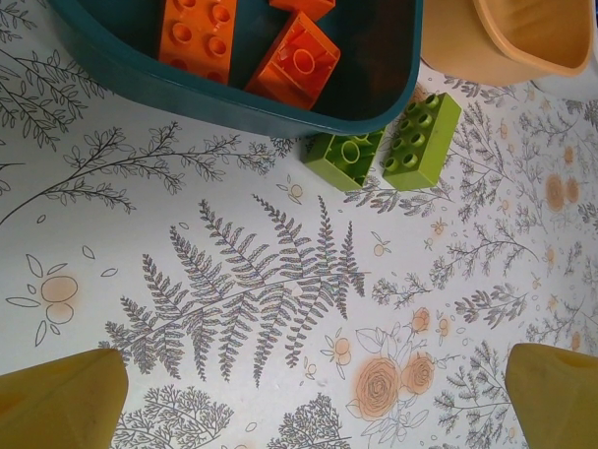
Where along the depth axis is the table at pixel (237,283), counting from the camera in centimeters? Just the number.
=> 20.2
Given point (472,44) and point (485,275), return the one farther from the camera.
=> point (485,275)
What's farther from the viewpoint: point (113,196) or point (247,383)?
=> point (247,383)
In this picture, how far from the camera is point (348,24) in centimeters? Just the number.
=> 22.8
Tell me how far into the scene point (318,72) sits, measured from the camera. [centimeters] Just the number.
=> 20.4
